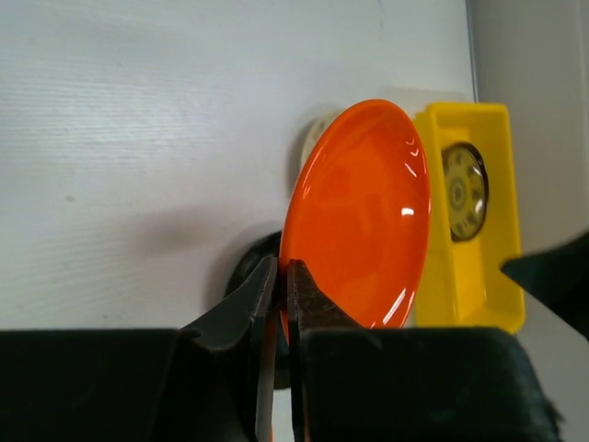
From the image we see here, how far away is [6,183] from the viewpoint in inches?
8.49

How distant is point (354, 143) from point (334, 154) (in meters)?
0.02

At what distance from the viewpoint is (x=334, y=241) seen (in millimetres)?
177

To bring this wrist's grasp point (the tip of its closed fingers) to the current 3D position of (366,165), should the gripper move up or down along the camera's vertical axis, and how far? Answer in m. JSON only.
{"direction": "up", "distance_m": 0.049}

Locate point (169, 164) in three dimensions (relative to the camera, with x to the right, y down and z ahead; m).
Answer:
(-0.100, -0.048, 0.281)

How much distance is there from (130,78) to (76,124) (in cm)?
5.2

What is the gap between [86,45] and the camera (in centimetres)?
24.3

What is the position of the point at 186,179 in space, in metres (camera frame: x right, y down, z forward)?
(-0.089, -0.038, 0.290)

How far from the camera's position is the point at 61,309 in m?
0.23

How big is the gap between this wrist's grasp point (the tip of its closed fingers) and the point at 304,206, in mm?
27

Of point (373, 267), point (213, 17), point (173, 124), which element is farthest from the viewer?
point (213, 17)

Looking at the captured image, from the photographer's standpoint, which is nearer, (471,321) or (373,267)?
(373,267)

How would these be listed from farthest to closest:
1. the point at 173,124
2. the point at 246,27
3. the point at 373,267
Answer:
the point at 246,27, the point at 173,124, the point at 373,267

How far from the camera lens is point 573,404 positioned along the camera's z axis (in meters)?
0.67

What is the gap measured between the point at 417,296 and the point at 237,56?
1.232 ft

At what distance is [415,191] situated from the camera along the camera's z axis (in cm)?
23.1

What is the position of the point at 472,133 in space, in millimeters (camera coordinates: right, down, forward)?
(299, -157, 610)

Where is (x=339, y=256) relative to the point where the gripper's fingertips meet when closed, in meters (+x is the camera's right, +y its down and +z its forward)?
(0.027, -0.001, 0.032)

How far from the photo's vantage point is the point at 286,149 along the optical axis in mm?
357

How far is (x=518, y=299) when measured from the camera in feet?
2.01

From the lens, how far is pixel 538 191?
0.65m

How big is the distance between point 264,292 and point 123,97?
224 millimetres

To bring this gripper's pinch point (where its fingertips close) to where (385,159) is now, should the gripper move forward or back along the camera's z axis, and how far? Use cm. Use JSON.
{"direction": "forward", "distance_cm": 5.6}

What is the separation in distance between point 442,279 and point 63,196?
41.6 cm

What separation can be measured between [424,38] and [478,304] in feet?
1.48

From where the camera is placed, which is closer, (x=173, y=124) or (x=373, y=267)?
(x=373, y=267)

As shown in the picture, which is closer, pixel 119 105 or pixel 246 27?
pixel 119 105
